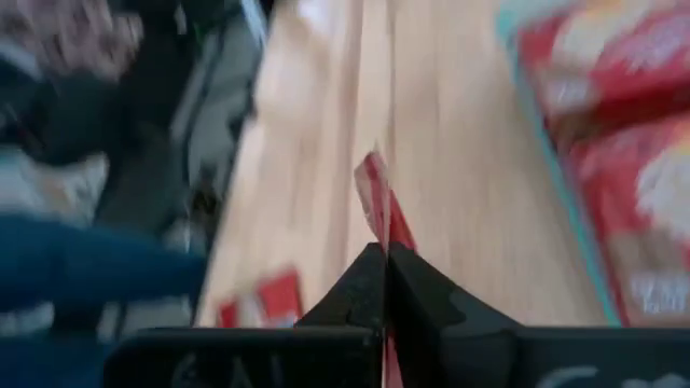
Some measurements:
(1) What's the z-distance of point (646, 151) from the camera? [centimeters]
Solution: 17.4
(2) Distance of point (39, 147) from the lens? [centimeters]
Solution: 112.2
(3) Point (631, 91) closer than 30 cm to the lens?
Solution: Yes
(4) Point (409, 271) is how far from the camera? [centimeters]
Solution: 8.2
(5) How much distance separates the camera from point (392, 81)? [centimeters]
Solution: 38.8
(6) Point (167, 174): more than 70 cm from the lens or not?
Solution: Yes
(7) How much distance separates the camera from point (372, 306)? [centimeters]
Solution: 6.5
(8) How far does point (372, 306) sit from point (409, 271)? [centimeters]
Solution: 2.0
